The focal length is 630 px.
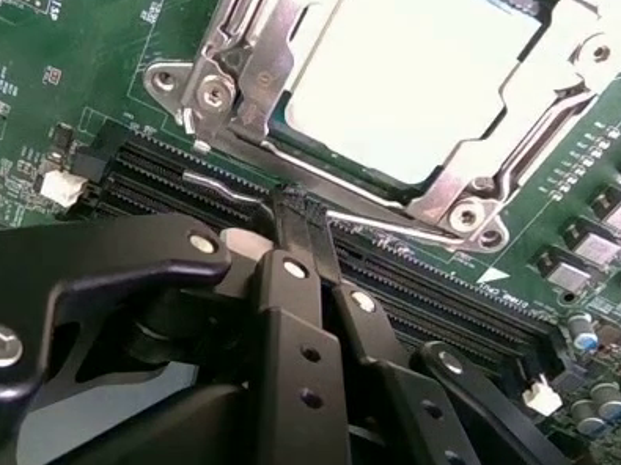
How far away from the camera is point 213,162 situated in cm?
16.1

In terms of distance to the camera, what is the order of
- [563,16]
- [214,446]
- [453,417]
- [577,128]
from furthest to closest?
[577,128] → [563,16] → [453,417] → [214,446]

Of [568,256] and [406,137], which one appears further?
[568,256]

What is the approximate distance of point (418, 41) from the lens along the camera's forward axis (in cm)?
13.6

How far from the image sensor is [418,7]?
0.132 m

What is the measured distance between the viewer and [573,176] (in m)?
0.162

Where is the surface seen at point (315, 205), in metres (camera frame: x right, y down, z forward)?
(0.001, -0.007, 0.162)

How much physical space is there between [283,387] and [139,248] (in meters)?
0.036

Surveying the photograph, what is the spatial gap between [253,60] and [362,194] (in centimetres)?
4.3

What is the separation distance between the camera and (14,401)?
2.60 inches

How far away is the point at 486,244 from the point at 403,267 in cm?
2.3

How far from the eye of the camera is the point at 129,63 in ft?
0.480

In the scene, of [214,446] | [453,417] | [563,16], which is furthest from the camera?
[563,16]

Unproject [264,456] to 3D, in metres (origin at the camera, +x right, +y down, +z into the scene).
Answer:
(-0.005, 0.026, 0.071)

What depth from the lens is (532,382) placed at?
7.17 inches

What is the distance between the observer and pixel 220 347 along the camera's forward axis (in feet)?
0.373

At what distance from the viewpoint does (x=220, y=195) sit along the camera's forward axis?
0.532 ft

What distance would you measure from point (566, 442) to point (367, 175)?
0.127 meters

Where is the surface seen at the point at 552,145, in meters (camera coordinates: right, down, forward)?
(0.056, -0.020, 0.153)

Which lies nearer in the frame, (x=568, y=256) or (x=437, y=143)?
(x=437, y=143)

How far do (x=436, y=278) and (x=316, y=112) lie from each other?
6.2 centimetres

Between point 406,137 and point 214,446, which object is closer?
point 214,446

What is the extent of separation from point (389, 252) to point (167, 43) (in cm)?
8.0
